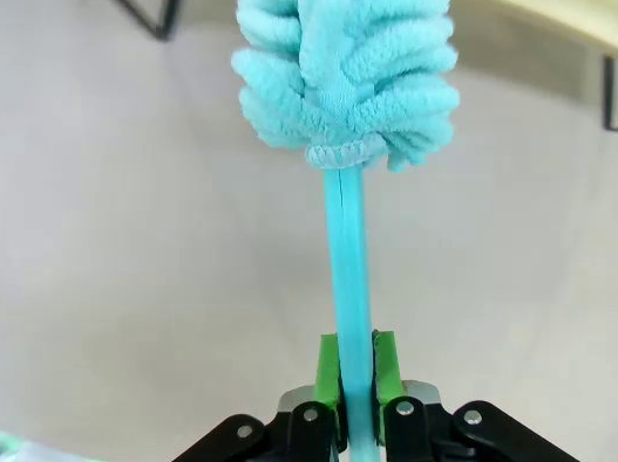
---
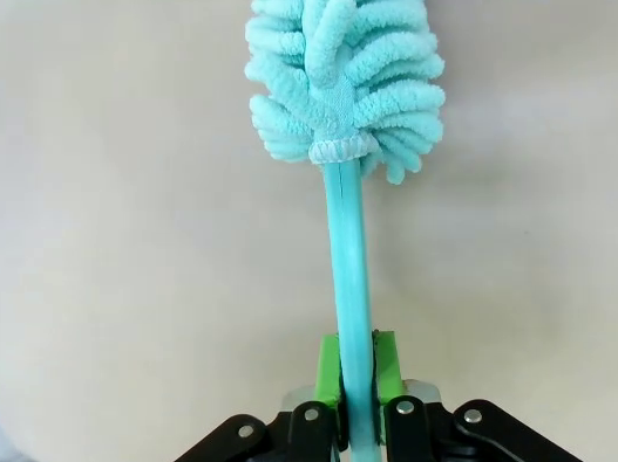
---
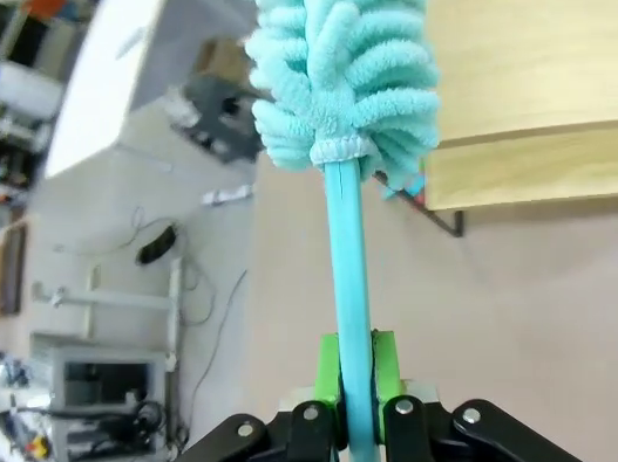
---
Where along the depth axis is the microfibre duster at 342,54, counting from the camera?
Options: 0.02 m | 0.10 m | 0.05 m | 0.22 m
0.10 m
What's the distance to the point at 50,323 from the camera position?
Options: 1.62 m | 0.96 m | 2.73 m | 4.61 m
2.73 m
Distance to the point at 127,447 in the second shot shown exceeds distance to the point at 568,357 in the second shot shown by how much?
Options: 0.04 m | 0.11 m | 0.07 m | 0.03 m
0.11 m
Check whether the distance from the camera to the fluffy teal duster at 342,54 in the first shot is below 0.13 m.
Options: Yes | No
Yes
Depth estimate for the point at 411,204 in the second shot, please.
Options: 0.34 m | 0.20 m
0.20 m
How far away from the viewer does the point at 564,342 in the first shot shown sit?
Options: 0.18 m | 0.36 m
0.36 m
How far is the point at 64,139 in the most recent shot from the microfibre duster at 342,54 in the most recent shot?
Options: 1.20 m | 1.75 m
1.75 m
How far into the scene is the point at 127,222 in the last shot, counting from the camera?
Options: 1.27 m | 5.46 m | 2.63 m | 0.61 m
2.63 m
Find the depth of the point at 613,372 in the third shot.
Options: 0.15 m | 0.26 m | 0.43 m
0.43 m
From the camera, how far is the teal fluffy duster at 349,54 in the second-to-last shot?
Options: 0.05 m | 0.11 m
0.11 m
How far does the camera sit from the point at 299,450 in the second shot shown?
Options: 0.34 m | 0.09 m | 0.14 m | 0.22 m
0.09 m
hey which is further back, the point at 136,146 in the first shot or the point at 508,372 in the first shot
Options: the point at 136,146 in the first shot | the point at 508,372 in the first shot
the point at 508,372 in the first shot
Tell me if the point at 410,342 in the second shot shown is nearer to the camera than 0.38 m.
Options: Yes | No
Yes
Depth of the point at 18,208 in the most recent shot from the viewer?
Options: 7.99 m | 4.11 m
4.11 m
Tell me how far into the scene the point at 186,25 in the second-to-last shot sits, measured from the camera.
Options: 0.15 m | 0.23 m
0.23 m
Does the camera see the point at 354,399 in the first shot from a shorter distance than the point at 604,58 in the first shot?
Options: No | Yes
Yes
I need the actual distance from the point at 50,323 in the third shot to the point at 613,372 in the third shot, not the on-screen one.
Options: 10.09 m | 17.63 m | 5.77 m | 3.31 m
3.31 m
